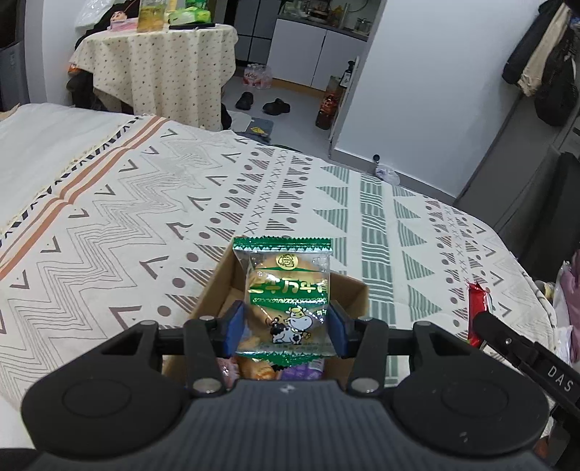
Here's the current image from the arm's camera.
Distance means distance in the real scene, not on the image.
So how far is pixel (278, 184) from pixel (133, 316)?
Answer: Straight line: 36.9 cm.
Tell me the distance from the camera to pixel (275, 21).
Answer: The depth is 220.9 cm.
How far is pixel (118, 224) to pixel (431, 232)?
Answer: About 61.1 cm.
